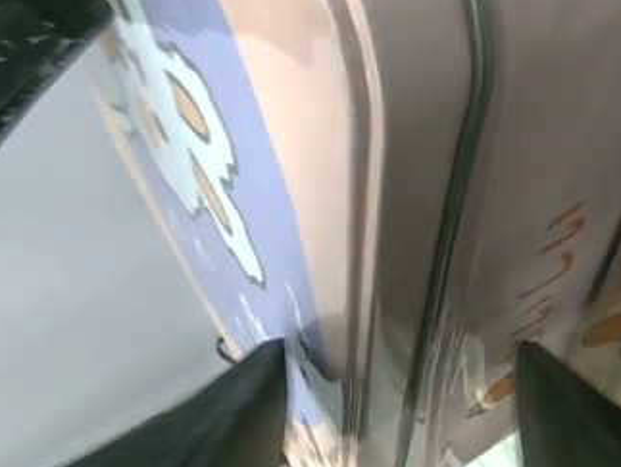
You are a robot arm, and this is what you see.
Input: distance camera the spot at (300, 394)
a: 0.11 meters b: 0.16 meters
Output: b: 0.16 meters
Input: What is the true 3D distance from the spot at (541, 187) to the spot at (360, 18)?
a: 0.09 meters b: 0.04 meters c: 0.01 meters d: 0.02 meters
Output: b: 0.04 meters
Input: How far does the spot at (539, 81) sit from the spot at (300, 394)?
a: 0.20 meters b: 0.09 meters
Output: b: 0.09 meters
Input: Tell me the distance between the camera and the spot at (539, 81).
a: 0.08 meters b: 0.16 meters
Output: a: 0.08 meters
Input: Work out how far the spot at (491, 77) is from the camera's viewpoint.
a: 0.08 meters b: 0.16 meters
Output: a: 0.08 meters
Input: The spot at (360, 18) is how far from the camera?
a: 0.13 meters b: 0.07 meters
Output: b: 0.07 meters
